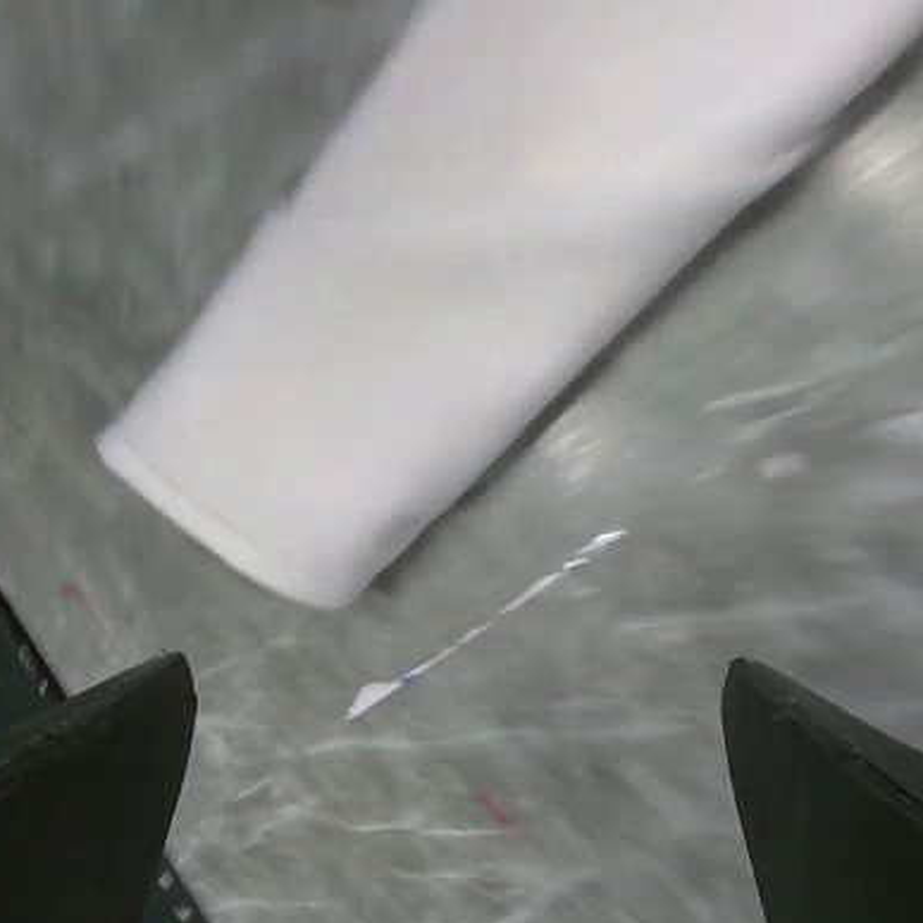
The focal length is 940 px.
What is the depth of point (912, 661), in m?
0.227
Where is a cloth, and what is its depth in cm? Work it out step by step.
Pixel: (540, 156)
Opposite edges: (375, 79), (619, 328)
Apparent size = √((619 − 375)² + (328 − 79)²) = 349 px
Real size ≈ 8.7 cm
Distance = focal length × real size / apparent size = 940 × 8.7 / 349 = 23.4 cm
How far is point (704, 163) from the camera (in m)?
0.202
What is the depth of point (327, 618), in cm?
29.3
